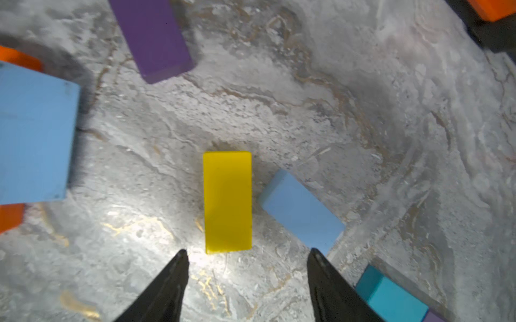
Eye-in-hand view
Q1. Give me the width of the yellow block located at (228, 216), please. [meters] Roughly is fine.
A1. 0.03

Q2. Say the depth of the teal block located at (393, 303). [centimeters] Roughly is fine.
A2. 15

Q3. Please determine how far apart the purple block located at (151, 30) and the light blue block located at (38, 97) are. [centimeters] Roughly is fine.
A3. 6

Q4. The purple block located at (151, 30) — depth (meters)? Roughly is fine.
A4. 0.10

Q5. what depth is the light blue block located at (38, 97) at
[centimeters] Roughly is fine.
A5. 9

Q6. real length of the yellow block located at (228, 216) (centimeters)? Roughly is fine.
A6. 6

